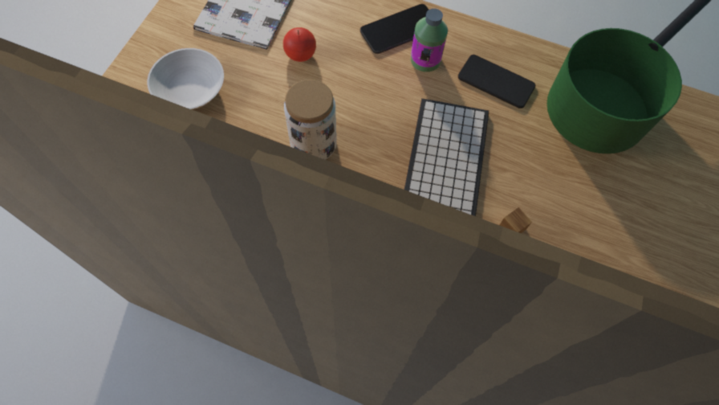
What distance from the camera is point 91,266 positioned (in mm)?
1205

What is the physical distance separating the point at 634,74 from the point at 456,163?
1.325ft

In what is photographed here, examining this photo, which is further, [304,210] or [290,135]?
[290,135]

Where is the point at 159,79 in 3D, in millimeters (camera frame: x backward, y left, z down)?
(-1070, 380, -233)

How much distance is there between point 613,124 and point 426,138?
0.318 meters

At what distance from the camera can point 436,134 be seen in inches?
40.70

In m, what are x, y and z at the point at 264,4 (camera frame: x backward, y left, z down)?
(-1.166, 0.197, -0.410)

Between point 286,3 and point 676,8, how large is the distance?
1619 millimetres

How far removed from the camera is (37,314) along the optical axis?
154.2cm

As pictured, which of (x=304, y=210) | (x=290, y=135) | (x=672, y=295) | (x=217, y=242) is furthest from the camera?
(x=290, y=135)

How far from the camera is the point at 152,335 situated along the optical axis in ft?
5.004

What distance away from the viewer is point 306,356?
1098 millimetres

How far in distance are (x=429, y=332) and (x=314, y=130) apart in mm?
449

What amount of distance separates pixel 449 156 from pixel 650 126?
34.7 centimetres

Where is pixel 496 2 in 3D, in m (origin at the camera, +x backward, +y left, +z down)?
(-2.058, -0.500, -0.732)

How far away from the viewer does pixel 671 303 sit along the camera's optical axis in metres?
0.342

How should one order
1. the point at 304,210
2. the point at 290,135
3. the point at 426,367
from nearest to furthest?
the point at 304,210
the point at 426,367
the point at 290,135

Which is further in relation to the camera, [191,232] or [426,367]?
[426,367]

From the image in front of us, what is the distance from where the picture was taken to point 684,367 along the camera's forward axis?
0.390 m

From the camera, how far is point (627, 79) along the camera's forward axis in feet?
3.619

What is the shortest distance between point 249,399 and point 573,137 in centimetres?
102.1

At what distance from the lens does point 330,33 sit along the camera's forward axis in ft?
3.772

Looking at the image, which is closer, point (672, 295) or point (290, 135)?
point (672, 295)
